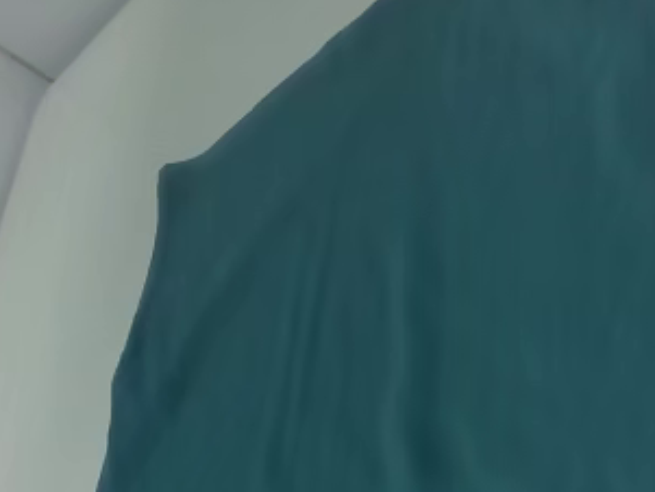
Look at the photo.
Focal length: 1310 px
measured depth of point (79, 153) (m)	1.102
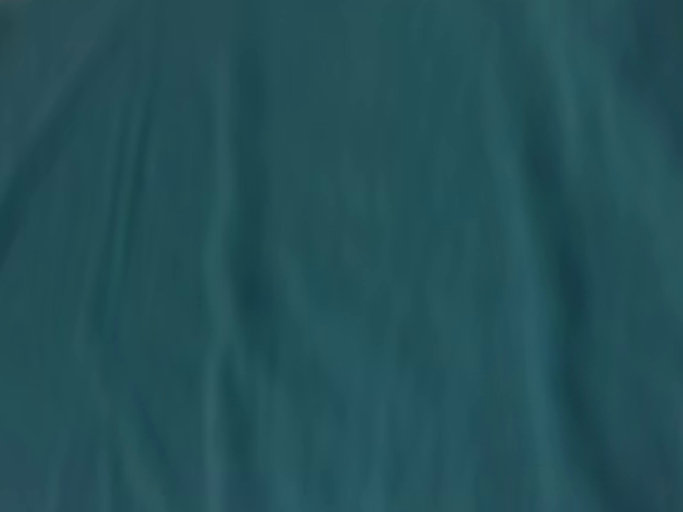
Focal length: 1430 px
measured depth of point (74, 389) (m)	0.587
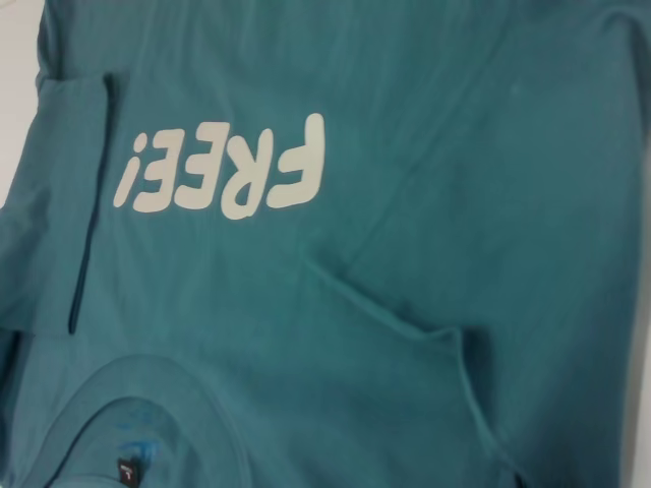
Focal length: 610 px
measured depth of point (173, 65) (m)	0.410
